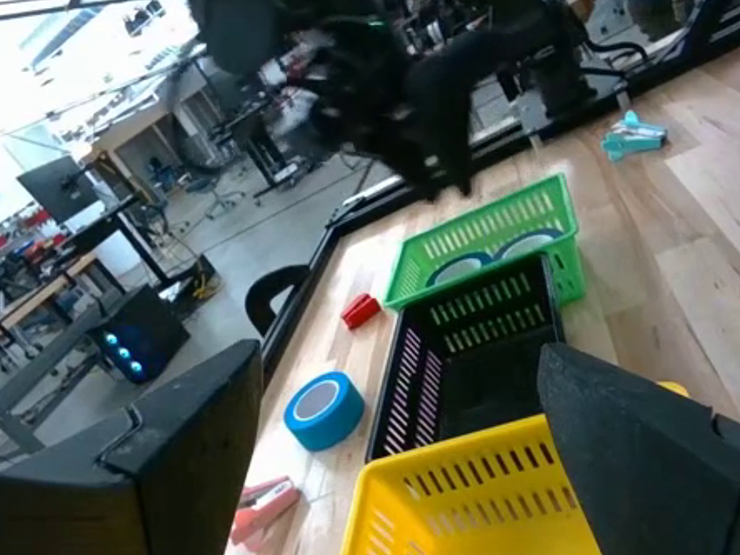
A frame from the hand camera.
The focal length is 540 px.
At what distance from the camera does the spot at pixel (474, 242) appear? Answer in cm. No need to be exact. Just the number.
49
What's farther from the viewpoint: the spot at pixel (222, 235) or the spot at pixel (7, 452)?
spot at pixel (222, 235)
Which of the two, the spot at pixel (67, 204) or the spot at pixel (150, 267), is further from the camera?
spot at pixel (150, 267)
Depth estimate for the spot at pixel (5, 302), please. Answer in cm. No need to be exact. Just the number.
339
